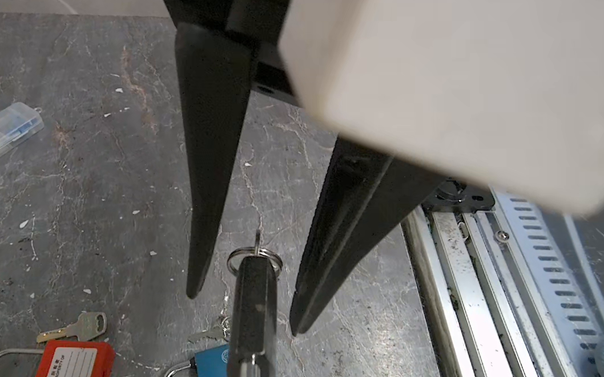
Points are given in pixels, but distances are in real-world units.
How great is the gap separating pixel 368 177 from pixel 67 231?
33.1cm

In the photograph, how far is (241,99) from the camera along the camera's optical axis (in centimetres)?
9.9

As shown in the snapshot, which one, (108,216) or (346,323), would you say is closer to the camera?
(346,323)

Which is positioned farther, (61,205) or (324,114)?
(61,205)

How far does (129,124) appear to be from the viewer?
1.438ft

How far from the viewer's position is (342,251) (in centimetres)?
11.7

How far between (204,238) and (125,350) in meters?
0.220

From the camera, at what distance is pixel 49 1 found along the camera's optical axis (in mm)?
619

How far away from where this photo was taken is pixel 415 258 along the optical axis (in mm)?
374

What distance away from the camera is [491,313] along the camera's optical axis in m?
0.348

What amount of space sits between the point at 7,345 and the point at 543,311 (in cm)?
43.3

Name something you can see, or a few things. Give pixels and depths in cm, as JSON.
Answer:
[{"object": "black key", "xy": [252, 308], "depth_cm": 9.6}]

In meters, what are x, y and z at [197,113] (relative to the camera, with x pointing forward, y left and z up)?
(0.098, 0.027, 0.018)

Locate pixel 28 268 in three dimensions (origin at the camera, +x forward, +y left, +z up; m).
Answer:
(0.305, 0.241, -0.065)

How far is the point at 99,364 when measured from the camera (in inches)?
9.72

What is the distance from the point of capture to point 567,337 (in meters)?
0.330

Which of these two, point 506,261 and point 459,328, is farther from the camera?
point 506,261

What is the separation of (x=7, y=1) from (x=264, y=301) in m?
0.777
